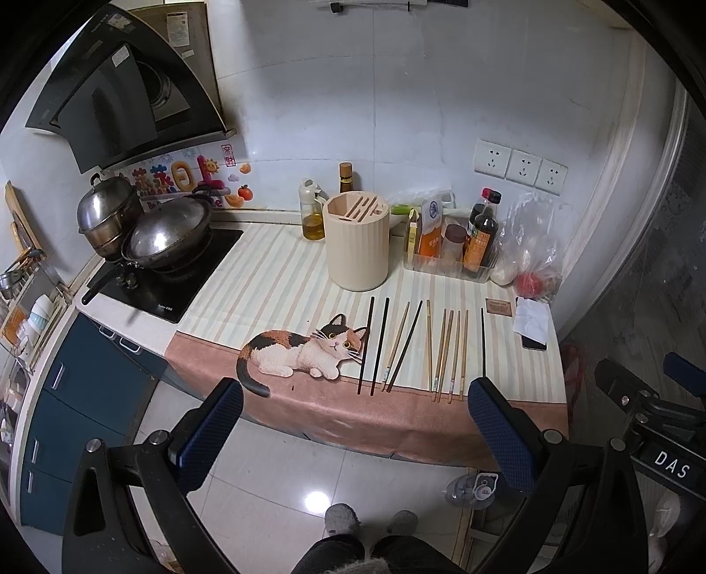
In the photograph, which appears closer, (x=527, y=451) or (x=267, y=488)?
(x=527, y=451)

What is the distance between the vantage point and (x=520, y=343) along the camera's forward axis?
55.9cm

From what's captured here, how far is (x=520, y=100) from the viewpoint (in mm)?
411

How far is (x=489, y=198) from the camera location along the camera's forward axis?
21.07 inches

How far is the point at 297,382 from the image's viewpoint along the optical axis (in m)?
0.52

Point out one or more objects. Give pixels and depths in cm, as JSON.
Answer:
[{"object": "tissue", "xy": [532, 325], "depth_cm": 57.5}, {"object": "oil bottle", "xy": [312, 217], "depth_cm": 75.5}, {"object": "beige ribbed utensil holder", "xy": [358, 241], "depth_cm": 55.3}, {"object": "stove", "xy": [168, 270], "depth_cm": 66.8}, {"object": "tomato", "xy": [529, 284], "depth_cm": 60.2}]

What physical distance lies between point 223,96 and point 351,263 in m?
0.63

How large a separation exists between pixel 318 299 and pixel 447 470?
1.01 m

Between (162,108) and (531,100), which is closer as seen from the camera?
(531,100)

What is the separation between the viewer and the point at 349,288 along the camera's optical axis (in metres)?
0.67

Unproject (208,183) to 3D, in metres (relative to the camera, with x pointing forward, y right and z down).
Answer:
(0.809, -0.526, -0.418)

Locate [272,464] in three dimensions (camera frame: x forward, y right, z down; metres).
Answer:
(1.047, -0.380, 0.761)

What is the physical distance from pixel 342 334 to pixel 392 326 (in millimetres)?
116

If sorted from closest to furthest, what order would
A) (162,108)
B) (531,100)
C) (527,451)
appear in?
(527,451) < (531,100) < (162,108)

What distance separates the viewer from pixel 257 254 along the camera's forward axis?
77.8cm

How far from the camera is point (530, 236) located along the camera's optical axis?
1.886ft

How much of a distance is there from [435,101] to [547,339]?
0.64 metres

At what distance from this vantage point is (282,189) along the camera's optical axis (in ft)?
2.57
